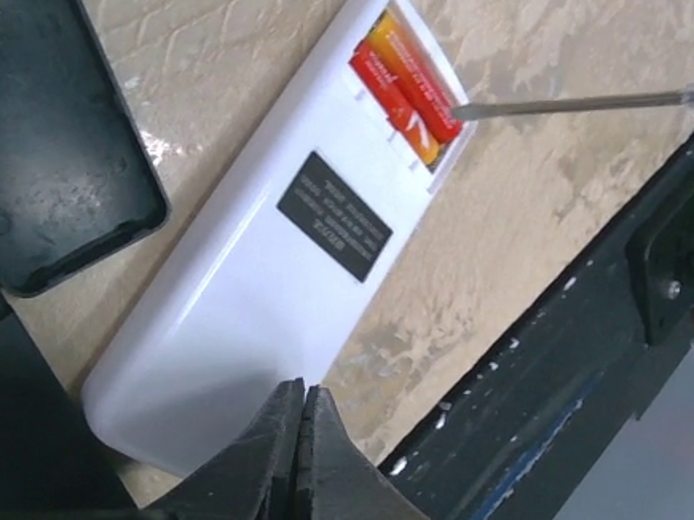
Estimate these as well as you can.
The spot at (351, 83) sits 15.3 centimetres from the camera.
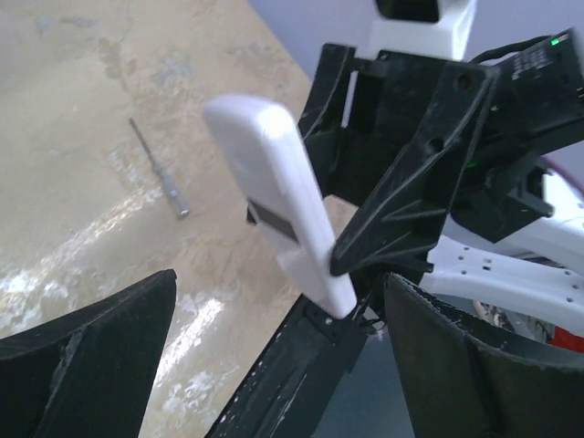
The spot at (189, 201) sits 44.3 centimetres from the camera.
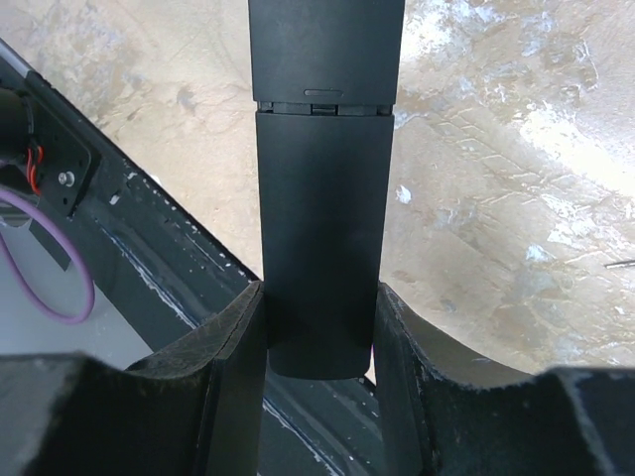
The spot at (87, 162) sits 32.9 centimetres from the camera.
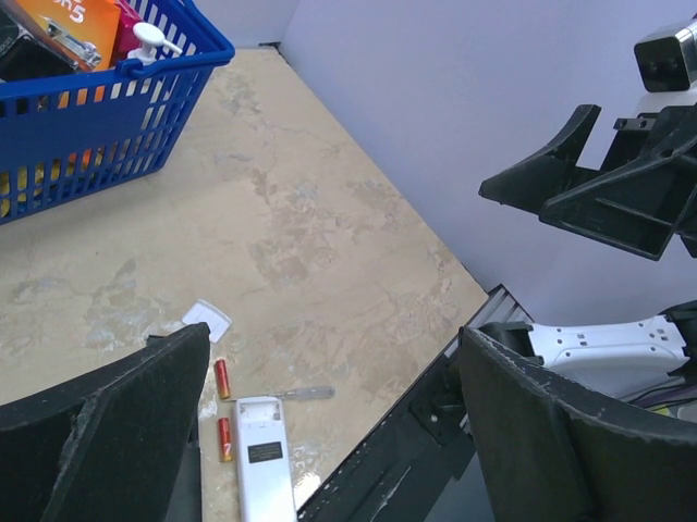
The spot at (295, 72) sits 96.0 centimetres from the camera.
